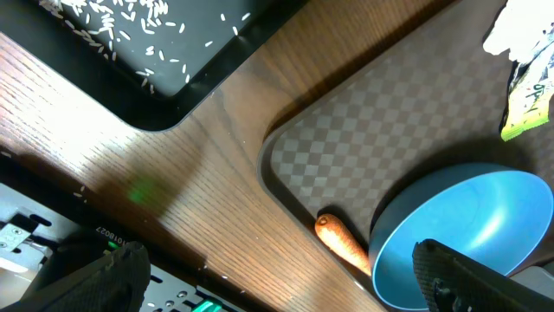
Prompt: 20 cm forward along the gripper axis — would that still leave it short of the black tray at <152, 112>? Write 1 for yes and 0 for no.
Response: 0

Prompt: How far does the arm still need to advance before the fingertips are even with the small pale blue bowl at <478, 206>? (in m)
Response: 0.205 m.

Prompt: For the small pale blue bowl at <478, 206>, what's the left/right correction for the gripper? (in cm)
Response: Right: 24.0 cm.

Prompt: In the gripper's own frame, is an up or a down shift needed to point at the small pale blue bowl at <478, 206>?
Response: Down.

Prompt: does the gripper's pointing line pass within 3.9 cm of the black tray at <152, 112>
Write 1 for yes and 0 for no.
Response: 0

